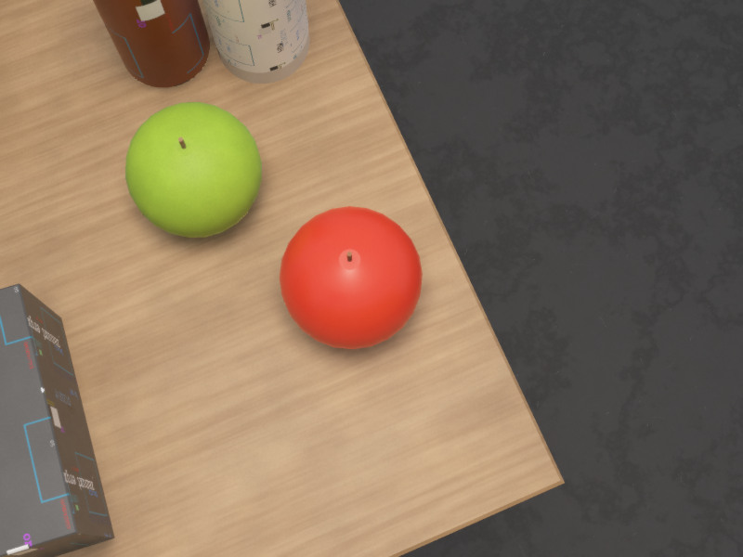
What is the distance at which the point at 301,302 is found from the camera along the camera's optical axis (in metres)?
0.558

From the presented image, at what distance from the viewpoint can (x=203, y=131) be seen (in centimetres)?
57.1

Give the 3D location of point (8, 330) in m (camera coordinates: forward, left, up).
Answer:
(0.533, 0.177, -0.026)

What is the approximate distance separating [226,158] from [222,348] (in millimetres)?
109

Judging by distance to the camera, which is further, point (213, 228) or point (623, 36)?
point (623, 36)

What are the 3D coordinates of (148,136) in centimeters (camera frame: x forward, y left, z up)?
(57.5, 11.8, 7.5)

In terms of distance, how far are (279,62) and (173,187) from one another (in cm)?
11.1

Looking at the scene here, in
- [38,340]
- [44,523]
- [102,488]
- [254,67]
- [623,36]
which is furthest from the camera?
[623,36]

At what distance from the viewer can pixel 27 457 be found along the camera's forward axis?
0.517 m

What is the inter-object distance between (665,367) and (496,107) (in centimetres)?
40.7

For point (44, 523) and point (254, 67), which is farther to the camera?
point (254, 67)

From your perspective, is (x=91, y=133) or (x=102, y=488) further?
(x=91, y=133)

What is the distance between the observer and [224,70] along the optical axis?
653 mm

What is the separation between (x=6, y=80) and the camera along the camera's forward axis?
0.652 m

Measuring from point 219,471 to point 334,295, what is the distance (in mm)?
123

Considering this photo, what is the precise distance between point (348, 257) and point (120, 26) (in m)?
0.176

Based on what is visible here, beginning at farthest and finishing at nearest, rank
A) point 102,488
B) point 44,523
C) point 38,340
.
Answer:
point 102,488 > point 38,340 > point 44,523

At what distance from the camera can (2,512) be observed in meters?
0.510

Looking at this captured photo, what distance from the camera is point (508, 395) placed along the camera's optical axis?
602mm

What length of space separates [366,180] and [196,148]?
0.112 metres

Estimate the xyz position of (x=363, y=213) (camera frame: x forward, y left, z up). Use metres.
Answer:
(0.568, 0.004, 0.034)

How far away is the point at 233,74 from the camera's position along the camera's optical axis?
0.653 meters

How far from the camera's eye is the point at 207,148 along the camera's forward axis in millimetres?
569
